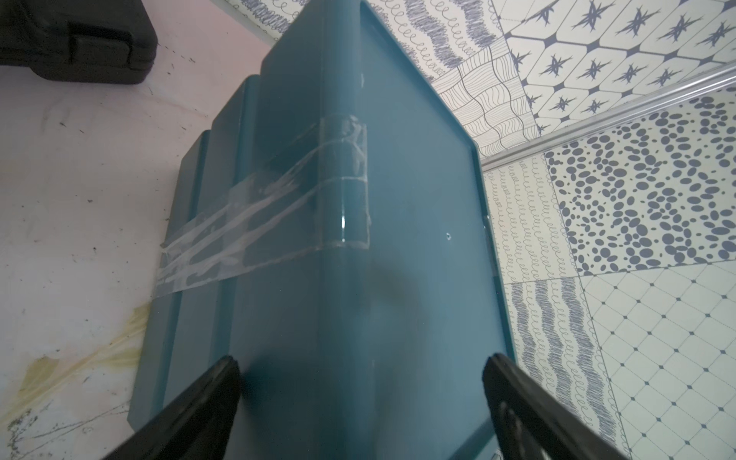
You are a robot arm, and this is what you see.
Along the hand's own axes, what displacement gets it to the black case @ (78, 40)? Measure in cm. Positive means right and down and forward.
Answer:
-19, -11, 15
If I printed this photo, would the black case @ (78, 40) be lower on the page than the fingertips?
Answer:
no
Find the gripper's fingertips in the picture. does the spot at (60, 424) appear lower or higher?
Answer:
lower
